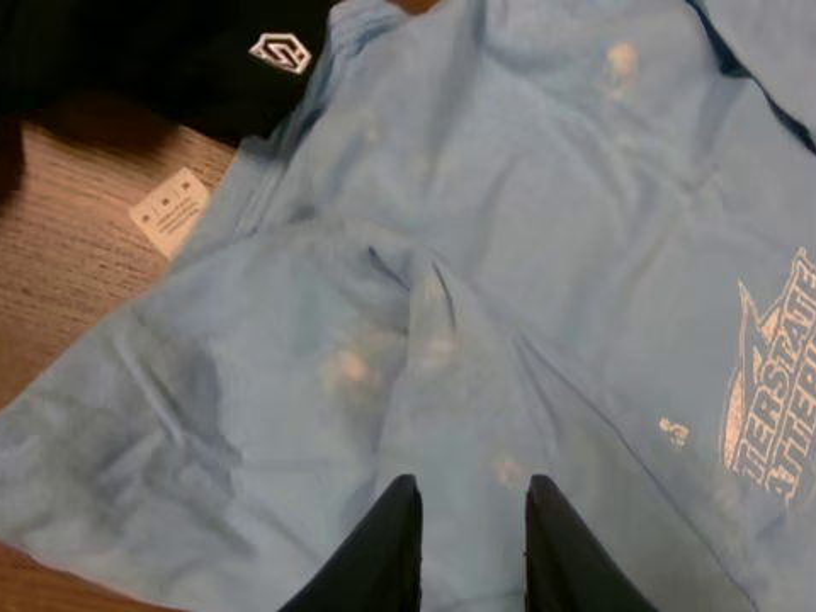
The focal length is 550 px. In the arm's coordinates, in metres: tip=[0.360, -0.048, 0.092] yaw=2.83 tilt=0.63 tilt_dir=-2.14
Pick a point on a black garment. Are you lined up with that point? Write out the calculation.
Black garment: at (22, 50)
Spot straight below the gripper: (422, 444)
Error right in the picture ≈ -0.120 m
Error up in the picture ≈ 0.113 m
Picture right, in the arm's axes = (cos(yaw), sin(yaw)) = (cos(2.83), sin(2.83)) = (-0.952, 0.307)
Picture up, in the arm's axes = (-sin(yaw), cos(yaw)) = (-0.307, -0.952)
Move = error right × picture right + error up × picture up = -0.120 × (-0.952, 0.307) + 0.113 × (-0.307, -0.952) = (0.080, -0.144) m
New position = tip + move = (0.360, -0.048) + (0.080, -0.144) = (0.440, -0.192) m
Length of the move = √(0.080² + (-0.144)²) = 0.165 m
Lined up (within 0.02 m)? 0.165 ≥ 0.02, so no
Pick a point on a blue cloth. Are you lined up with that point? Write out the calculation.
Blue cloth: at (536, 269)
Spot straight below the gripper: (422, 444)
Error right in the picture ≈ 0.042 m
Error up in the picture ≈ 0.066 m
Picture right, in the arm's axes = (cos(yaw), sin(yaw)) = (cos(2.83), sin(2.83)) = (-0.952, 0.307)
Picture up, in the arm's axes = (-sin(yaw), cos(yaw)) = (-0.307, -0.952)
Move = error right × picture right + error up × picture up = 0.042 × (-0.952, 0.307) + 0.066 × (-0.307, -0.952) = (-0.060, -0.050) m
New position = tip + move = (0.360, -0.048) + (-0.060, -0.050) = (0.300, -0.098) m
Length of the move = √((-0.060)² + (-0.050)²) = 0.078 m
Lined up (within 0.02 m)? 0.078 ≥ 0.02, so no
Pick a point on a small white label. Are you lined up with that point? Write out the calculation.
Small white label: at (165, 213)
Spot straight below the gripper: (422, 444)
Error right in the picture ≈ -0.093 m
Error up in the picture ≈ 0.079 m
Picture right, in the arm's axes = (cos(yaw), sin(yaw)) = (cos(2.83), sin(2.83)) = (-0.952, 0.307)
Picture up, in the arm's axes = (-sin(yaw), cos(yaw)) = (-0.307, -0.952)
Move = error right × picture right + error up × picture up = -0.093 × (-0.952, 0.307) + 0.079 × (-0.307, -0.952) = (0.064, -0.104) m
New position = tip + move = (0.360, -0.048) + (0.064, -0.104) = (0.424, -0.152) m
Length of the move = √(0.064² + (-0.104)²) = 0.122 m
Lined up (within 0.02 m)? 0.122 ≥ 0.02, so no
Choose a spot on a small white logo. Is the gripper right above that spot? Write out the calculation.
Small white logo: at (279, 50)
Spot straight below the gripper: (422, 444)
Error right in the picture ≈ -0.055 m
Error up in the picture ≈ 0.135 m
Picture right, in the arm's axes = (cos(yaw), sin(yaw)) = (cos(2.83), sin(2.83)) = (-0.952, 0.307)
Picture up, in the arm's axes = (-sin(yaw), cos(yaw)) = (-0.307, -0.952)
Move = error right × picture right + error up × picture up = -0.055 × (-0.952, 0.307) + 0.135 × (-0.307, -0.952) = (0.011, -0.145) m
New position = tip + move = (0.360, -0.048) + (0.011, -0.145) = (0.371, -0.193) m
Length of the move = √(0.011² + (-0.145)²) = 0.145 m
Lined up (within 0.02 m)? 0.145 ≥ 0.02, so no
